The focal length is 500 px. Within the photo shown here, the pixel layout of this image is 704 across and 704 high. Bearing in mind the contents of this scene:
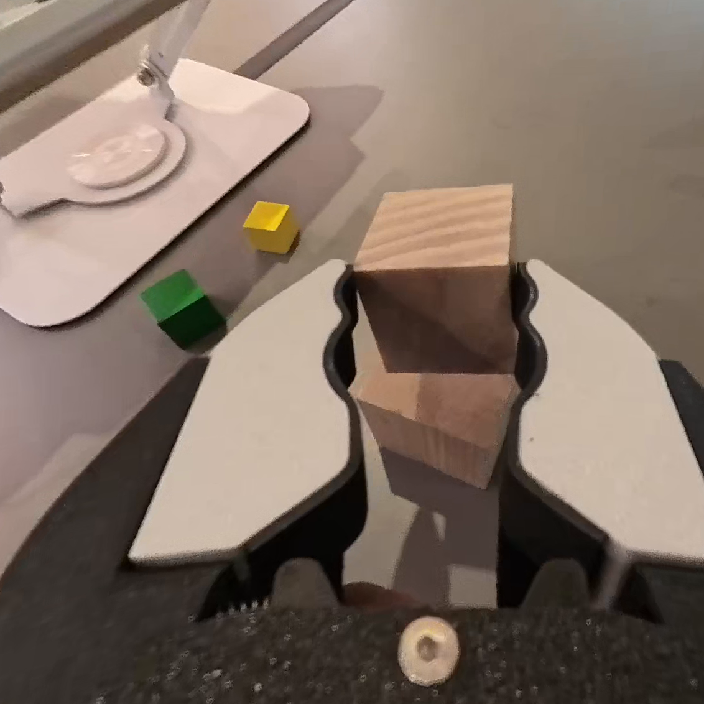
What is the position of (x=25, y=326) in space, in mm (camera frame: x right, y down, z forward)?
(-168, -17, 304)

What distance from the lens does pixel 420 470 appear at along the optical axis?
0.22 m

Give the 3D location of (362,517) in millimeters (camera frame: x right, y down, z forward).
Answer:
(3, 25, 81)

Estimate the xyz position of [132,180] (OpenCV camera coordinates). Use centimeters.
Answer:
(-13.3, -11.2, 33.9)

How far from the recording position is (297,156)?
1.102 feet

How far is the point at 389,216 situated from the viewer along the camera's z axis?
0.14m

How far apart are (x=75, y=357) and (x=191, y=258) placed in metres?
0.08

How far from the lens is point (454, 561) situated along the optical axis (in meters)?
0.20

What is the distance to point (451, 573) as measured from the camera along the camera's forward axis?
0.20 m

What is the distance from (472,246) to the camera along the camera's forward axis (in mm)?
117

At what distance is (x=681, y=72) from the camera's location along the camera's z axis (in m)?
0.31

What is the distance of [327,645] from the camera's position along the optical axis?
0.05 meters

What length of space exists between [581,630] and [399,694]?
0.062 ft

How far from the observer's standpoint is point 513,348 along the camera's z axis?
0.13 m
